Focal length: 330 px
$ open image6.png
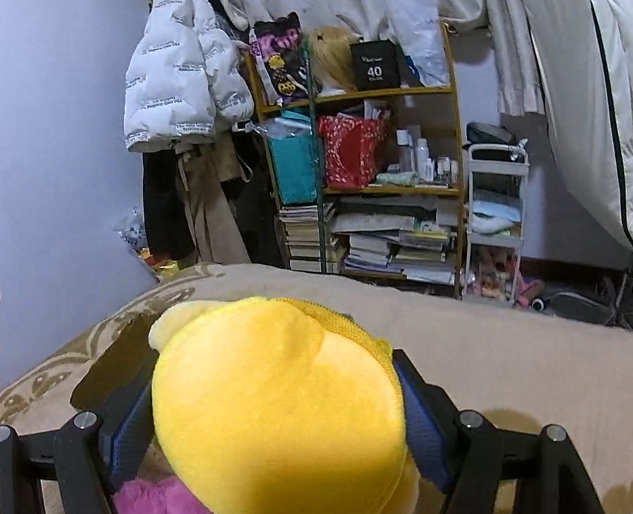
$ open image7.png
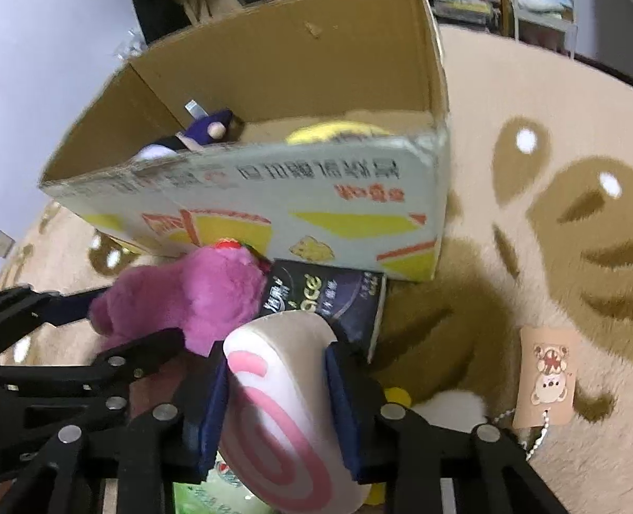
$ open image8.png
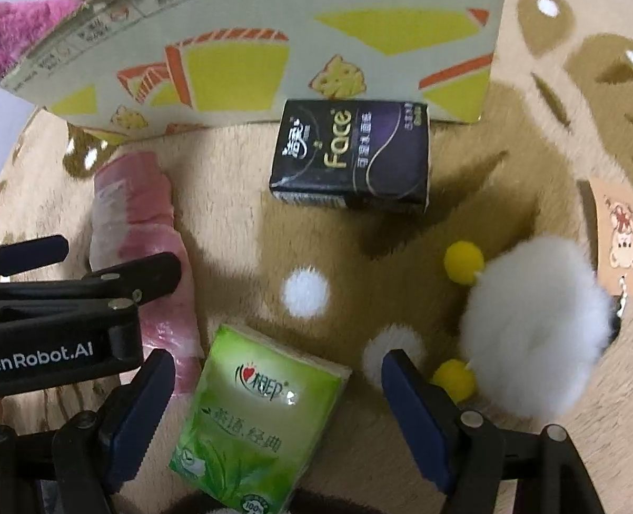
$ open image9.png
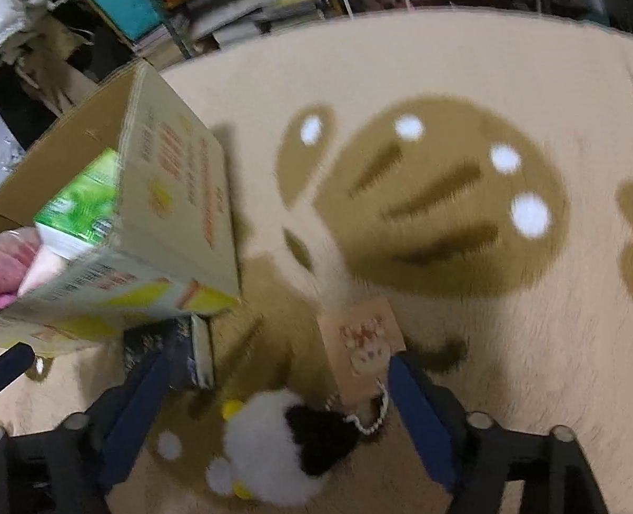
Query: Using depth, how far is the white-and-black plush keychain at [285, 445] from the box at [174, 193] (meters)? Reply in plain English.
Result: About 0.136 metres apart.
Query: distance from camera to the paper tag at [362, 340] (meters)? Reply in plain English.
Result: I'd say 0.162 metres.
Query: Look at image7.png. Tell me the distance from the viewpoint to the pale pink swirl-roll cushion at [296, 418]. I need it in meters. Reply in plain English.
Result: 0.088 metres, roughly.
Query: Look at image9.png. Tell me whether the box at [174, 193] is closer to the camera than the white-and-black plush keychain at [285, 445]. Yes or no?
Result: no
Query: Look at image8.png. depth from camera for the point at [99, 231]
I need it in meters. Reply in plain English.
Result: The depth is 0.146 metres.
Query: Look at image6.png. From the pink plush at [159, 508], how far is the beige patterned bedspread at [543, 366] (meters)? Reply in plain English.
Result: 0.435 metres or so.
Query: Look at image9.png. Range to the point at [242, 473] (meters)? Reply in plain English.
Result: I'd estimate 0.126 metres.
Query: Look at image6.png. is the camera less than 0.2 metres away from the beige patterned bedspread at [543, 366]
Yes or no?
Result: no
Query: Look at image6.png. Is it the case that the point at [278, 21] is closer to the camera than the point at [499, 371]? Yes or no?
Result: no
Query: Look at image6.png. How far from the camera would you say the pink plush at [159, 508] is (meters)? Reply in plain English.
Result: 0.180 metres or so.
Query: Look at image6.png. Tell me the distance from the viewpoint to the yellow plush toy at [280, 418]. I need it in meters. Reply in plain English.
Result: It's roughly 0.077 metres from the lens.
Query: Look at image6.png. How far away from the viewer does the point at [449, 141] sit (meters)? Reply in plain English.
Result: Looks like 1.071 metres.
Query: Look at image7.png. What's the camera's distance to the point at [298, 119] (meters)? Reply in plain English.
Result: Approximately 0.261 metres.
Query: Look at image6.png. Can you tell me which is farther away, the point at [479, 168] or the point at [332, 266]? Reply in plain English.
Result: It's the point at [332, 266].
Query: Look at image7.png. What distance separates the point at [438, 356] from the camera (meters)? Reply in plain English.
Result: 0.156 metres, roughly.
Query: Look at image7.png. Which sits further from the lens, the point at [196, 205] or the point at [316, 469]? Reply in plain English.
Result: The farther one is the point at [196, 205].
